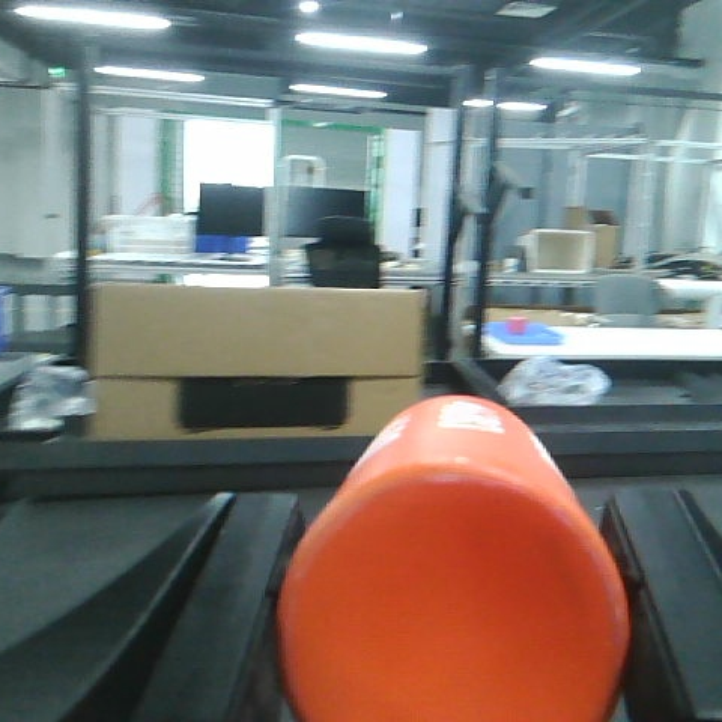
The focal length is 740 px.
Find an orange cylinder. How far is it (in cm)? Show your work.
Pixel: (456, 602)
Endpoints: (292, 558), (611, 558)
Size in pixels = 611 - 292 = 319 px
True size ≈ 4.1 cm
Distance from the camera = focal length × true size / size in pixels = 740 × 4.1 / 319 = 9.5 cm
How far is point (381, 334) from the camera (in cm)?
105.1
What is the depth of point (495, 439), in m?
0.112
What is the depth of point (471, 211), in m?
1.794
